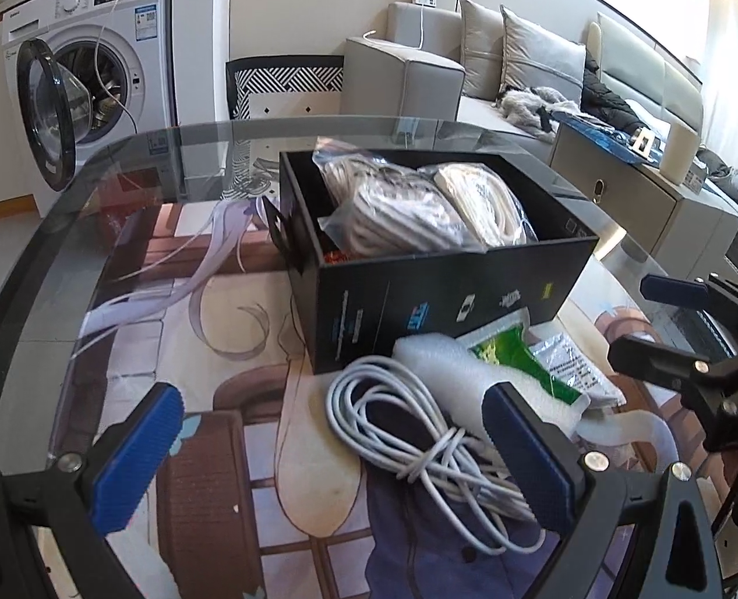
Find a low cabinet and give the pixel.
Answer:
(656, 197)

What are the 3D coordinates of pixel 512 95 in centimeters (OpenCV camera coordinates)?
(52.3, -70.1, 103.9)

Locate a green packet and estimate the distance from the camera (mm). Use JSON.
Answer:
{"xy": [518, 354], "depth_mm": 186}

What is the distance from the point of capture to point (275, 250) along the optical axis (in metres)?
0.256

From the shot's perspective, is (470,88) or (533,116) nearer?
(533,116)

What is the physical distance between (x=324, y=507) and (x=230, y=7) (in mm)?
1703

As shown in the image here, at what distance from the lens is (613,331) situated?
242mm

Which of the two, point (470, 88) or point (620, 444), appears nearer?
point (620, 444)

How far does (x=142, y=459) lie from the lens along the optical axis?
0.241 feet

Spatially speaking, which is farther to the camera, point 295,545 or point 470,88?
point 470,88

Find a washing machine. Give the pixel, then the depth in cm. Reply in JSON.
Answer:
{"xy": [102, 62], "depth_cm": 66.4}

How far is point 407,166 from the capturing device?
0.243 metres

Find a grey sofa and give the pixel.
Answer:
(454, 62)

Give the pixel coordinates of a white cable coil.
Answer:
(418,430)

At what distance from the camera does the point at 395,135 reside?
55.7 centimetres

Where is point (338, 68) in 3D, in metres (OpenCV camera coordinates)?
(-0.116, -1.046, 1.382)

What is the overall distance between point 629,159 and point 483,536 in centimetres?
81.8

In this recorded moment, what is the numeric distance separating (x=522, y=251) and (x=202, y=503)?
19.2 cm

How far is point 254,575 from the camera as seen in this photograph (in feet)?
0.356

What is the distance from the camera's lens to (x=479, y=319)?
199 mm

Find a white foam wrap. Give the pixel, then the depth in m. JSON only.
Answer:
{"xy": [447, 366], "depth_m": 0.161}

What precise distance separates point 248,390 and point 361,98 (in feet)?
4.251

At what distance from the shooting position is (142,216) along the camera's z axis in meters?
0.268
